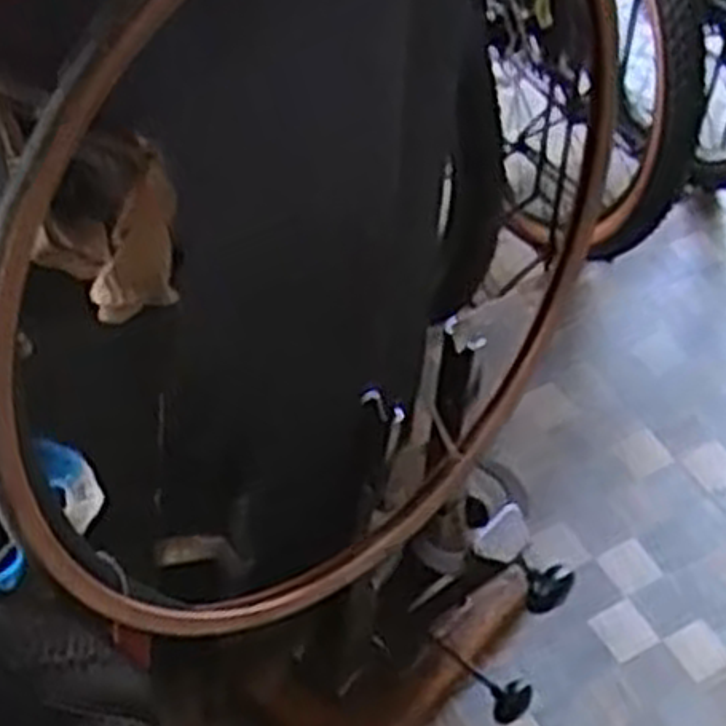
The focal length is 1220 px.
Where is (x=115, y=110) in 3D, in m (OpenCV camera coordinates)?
(-0.172, -0.175, 0.836)

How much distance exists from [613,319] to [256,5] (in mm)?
1073

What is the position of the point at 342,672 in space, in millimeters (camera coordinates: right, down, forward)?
(-24, 346, 1358)

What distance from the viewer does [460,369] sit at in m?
1.14

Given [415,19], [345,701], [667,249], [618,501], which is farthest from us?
[667,249]

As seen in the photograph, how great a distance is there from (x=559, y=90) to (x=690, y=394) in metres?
0.48

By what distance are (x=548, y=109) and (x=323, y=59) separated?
94.7 centimetres

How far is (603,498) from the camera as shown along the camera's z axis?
1615mm

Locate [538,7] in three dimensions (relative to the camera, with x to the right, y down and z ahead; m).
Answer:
(0.237, -0.484, 1.674)

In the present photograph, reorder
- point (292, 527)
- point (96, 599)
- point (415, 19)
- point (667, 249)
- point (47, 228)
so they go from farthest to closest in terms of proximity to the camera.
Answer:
1. point (667, 249)
2. point (292, 527)
3. point (415, 19)
4. point (96, 599)
5. point (47, 228)

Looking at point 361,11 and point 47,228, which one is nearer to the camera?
point 47,228

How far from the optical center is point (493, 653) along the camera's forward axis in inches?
57.16

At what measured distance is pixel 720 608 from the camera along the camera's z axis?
1543mm

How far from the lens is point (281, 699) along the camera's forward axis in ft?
4.52

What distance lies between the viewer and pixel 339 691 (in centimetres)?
136.5

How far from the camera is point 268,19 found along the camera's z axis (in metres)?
0.89

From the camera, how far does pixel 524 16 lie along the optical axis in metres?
1.80

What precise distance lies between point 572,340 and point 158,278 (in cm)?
110.5

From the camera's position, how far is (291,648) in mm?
1378

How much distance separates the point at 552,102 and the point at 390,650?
88.5cm

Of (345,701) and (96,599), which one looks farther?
(345,701)

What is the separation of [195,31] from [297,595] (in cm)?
48.7

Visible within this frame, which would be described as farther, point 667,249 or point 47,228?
point 667,249
